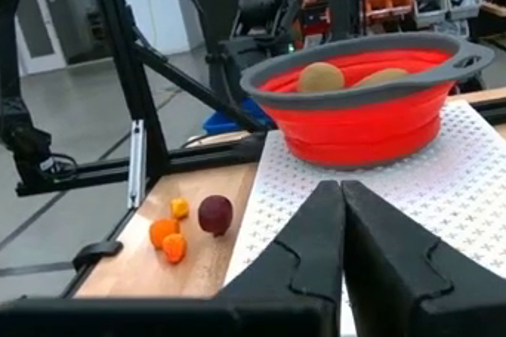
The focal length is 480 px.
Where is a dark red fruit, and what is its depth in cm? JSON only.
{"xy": [215, 216], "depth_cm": 59.8}
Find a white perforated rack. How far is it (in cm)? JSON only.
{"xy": [463, 186], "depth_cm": 34.4}
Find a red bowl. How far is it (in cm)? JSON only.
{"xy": [352, 129], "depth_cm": 36.5}
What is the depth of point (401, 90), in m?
0.345
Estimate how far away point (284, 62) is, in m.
0.499
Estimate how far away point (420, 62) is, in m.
0.473
